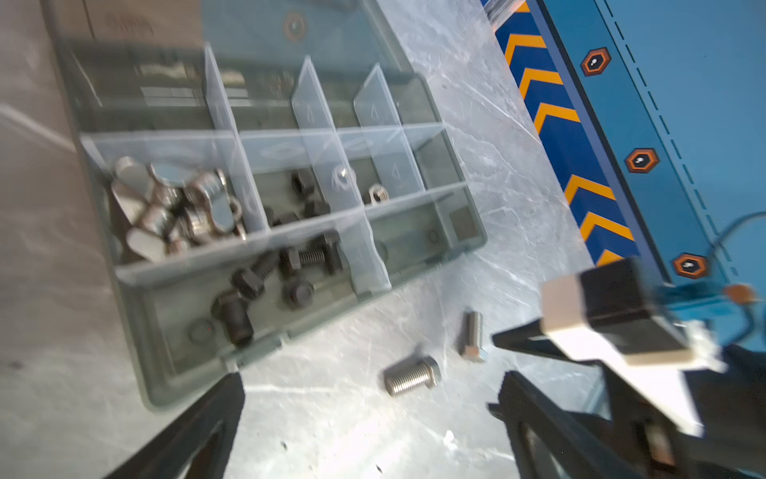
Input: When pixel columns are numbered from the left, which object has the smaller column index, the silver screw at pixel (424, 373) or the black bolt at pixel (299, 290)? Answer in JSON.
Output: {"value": "the black bolt"}
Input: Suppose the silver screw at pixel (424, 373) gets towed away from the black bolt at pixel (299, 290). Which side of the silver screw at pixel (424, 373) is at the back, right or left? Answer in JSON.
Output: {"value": "left"}
